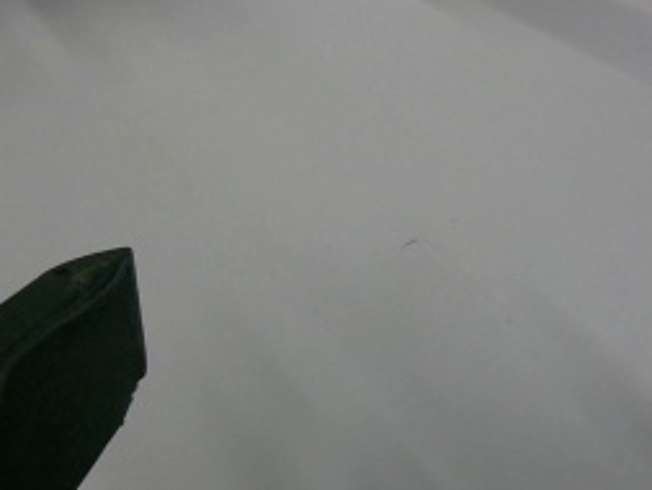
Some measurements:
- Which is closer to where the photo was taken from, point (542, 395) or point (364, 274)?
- point (542, 395)
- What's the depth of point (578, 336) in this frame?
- 6.4 in
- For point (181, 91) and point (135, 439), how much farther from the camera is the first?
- 4.0 in
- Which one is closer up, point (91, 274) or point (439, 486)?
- point (91, 274)
